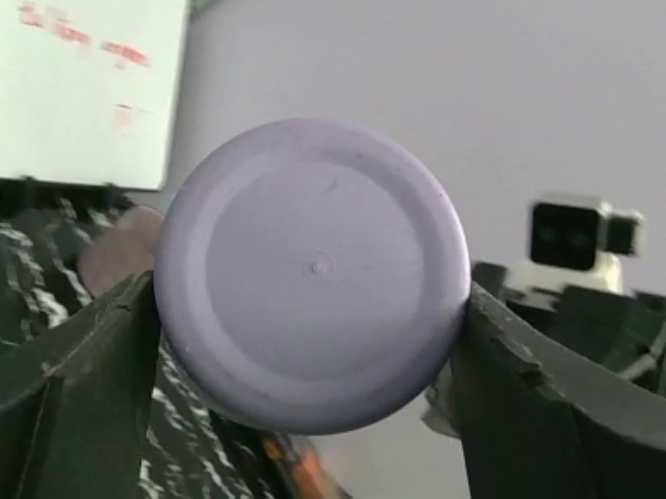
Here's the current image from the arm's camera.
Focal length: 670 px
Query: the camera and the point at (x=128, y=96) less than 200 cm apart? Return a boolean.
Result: True
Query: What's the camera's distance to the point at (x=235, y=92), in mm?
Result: 940
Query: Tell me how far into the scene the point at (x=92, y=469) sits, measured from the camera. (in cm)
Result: 9.8
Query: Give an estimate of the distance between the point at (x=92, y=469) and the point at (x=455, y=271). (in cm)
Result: 7.0
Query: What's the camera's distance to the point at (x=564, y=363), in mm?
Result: 98
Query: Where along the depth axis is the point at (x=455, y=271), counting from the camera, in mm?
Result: 126
